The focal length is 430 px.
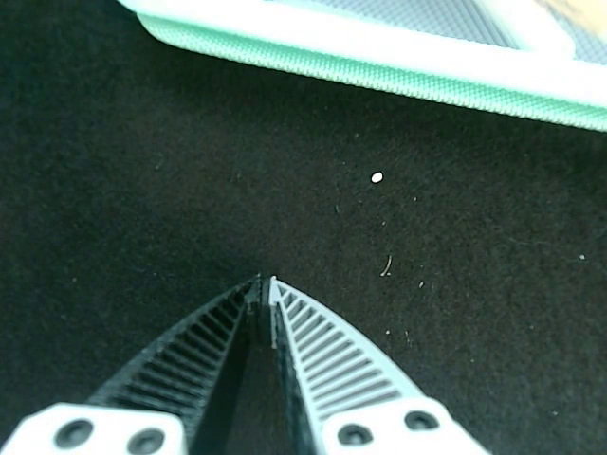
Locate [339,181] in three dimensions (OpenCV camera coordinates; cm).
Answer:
(1.3, -1.7, 15.3)

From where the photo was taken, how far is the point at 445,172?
15.0 cm

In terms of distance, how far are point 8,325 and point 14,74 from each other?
0.095 metres

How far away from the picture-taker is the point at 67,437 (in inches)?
2.84

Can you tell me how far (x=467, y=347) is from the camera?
14.6 centimetres

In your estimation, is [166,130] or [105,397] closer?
[105,397]

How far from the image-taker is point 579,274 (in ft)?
0.475

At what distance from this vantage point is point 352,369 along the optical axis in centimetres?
9.6

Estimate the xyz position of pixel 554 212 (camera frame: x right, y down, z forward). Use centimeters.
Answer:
(8.6, -0.6, 14.7)

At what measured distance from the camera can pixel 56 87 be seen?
0.163 metres

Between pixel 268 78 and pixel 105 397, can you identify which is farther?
pixel 268 78

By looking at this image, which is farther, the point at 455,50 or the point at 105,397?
the point at 455,50

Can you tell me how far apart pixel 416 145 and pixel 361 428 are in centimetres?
10.5

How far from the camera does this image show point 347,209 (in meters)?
0.152

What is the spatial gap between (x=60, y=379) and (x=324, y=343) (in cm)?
11.0

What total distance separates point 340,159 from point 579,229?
0.277 feet

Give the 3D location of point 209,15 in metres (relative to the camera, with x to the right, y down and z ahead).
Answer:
(-0.030, -0.067, 0.135)

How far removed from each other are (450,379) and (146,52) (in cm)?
16.1

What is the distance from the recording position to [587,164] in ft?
0.482

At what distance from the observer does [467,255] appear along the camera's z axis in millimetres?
148

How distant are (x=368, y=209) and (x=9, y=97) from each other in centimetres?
14.3
